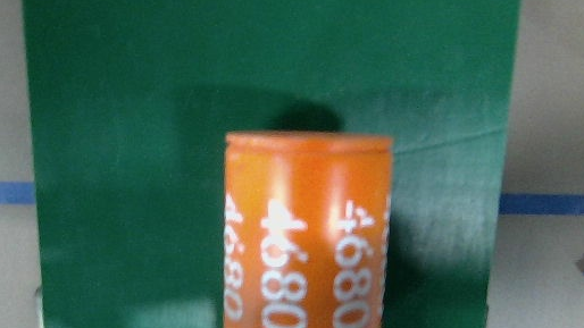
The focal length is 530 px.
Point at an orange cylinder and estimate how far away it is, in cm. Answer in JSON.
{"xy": [307, 193], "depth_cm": 12.9}
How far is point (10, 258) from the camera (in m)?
0.239
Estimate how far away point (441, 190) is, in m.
0.171
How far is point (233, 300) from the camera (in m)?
0.145
